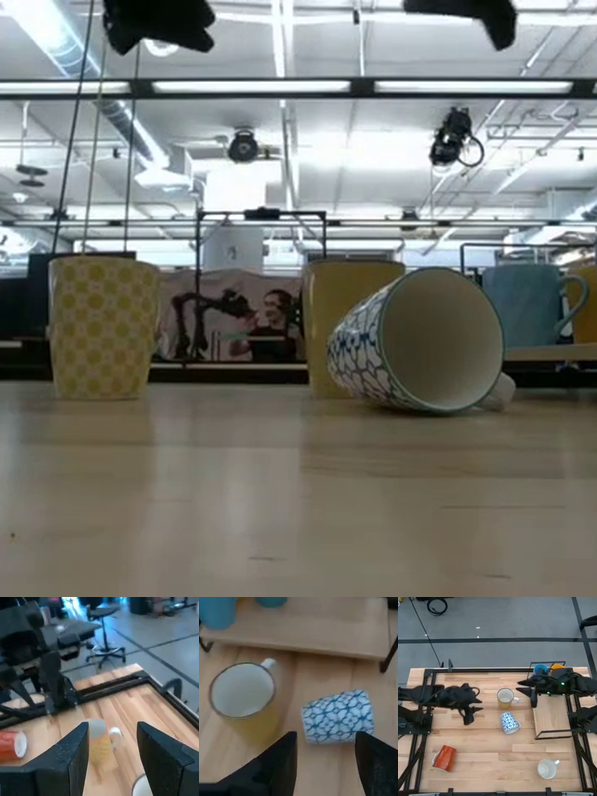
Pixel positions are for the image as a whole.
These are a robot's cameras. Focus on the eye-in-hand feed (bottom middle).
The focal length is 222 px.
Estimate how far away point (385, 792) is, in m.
0.07
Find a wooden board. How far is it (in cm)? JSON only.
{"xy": [315, 624], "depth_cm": 48.6}
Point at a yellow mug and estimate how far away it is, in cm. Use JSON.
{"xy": [243, 697], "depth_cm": 31.6}
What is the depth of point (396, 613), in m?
0.58
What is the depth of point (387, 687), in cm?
45.5
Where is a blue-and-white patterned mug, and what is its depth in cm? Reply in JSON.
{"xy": [337, 717], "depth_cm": 33.1}
